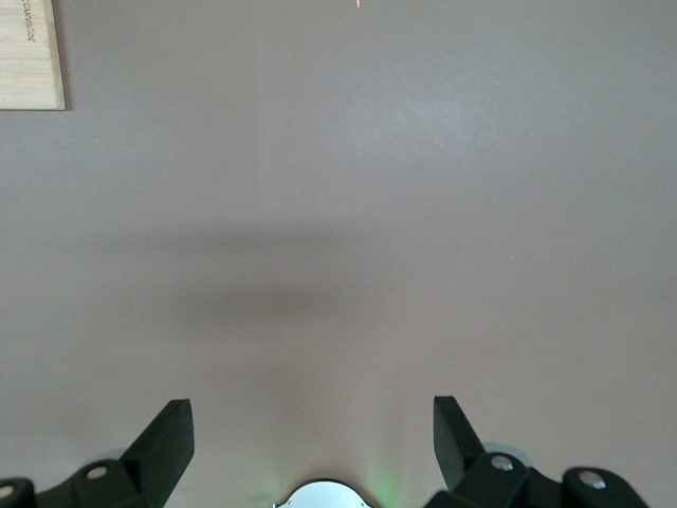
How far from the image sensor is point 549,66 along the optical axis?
54.7cm

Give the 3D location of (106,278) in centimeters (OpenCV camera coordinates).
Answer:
(-36.7, 3.6, 63.6)

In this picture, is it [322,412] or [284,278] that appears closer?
[284,278]

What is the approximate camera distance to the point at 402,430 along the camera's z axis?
2.192 feet

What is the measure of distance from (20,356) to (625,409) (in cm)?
98.3

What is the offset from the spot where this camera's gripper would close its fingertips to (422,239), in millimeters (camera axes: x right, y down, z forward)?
(131, -83, 440)

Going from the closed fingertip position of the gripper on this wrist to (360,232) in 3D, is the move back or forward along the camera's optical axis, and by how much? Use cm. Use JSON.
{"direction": "forward", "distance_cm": 44.1}

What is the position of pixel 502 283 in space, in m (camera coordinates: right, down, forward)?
(0.242, 0.041, 0.611)

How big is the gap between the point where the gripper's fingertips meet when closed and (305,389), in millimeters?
523

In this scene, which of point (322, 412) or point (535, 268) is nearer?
point (535, 268)

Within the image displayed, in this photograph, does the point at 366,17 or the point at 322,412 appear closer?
the point at 366,17

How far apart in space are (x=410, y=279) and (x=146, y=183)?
0.419m

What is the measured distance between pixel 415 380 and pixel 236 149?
446 mm

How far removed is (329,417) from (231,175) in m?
0.414

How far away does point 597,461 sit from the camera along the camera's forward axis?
0.665 metres

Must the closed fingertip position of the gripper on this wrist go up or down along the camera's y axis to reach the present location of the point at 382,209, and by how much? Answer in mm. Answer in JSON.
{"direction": "up", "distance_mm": 128}

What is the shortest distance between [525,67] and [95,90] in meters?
0.601

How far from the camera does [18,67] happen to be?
57.4 cm

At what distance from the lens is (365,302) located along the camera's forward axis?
0.626 meters

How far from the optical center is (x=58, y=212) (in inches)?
24.30

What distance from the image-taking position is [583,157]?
0.569 m

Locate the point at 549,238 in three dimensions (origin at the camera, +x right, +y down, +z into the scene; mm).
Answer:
(304, -25, 595)

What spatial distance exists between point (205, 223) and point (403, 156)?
30.7 centimetres

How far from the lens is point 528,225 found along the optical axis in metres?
0.592

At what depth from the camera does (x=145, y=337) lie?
653mm
